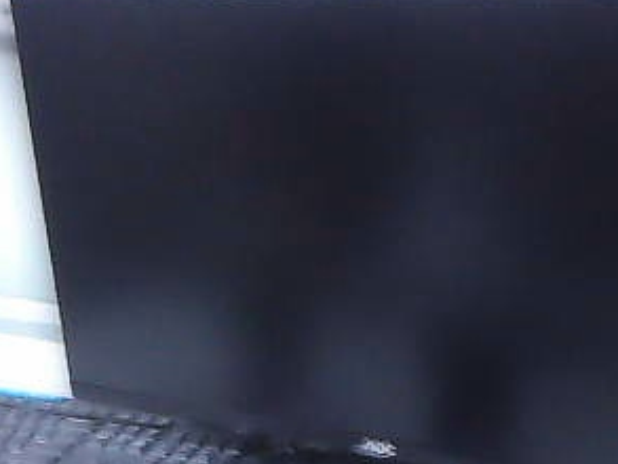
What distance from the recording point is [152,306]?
2.318 feet

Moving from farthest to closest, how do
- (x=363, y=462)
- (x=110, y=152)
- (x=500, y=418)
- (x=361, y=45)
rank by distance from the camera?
1. (x=363, y=462)
2. (x=110, y=152)
3. (x=500, y=418)
4. (x=361, y=45)

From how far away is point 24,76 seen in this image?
681mm

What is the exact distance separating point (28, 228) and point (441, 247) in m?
0.435

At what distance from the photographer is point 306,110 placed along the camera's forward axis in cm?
59.3

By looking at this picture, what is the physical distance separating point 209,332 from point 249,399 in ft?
0.188

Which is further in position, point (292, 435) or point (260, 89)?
point (292, 435)

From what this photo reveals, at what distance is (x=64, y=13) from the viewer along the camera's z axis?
0.648 metres

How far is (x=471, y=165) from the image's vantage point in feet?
1.825

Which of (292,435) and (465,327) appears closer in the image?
(465,327)

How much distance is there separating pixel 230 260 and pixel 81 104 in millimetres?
146

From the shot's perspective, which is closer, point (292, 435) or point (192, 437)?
point (292, 435)

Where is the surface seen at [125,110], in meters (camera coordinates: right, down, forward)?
(-0.121, -0.081, 0.654)

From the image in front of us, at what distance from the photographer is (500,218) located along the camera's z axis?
0.560 m

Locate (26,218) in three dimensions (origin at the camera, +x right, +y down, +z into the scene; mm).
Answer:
(-246, -12, 869)

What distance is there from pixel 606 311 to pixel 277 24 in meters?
0.260

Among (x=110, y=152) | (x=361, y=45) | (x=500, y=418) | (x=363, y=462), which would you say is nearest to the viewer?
(x=361, y=45)

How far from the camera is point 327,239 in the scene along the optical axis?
62.0 centimetres

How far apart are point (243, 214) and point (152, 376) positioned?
16.8cm

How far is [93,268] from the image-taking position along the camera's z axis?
28.30 inches

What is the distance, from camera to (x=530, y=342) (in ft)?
1.905

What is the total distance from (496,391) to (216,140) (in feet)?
0.797

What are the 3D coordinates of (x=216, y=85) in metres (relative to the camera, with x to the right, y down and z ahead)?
(-0.058, -0.093, 0.616)
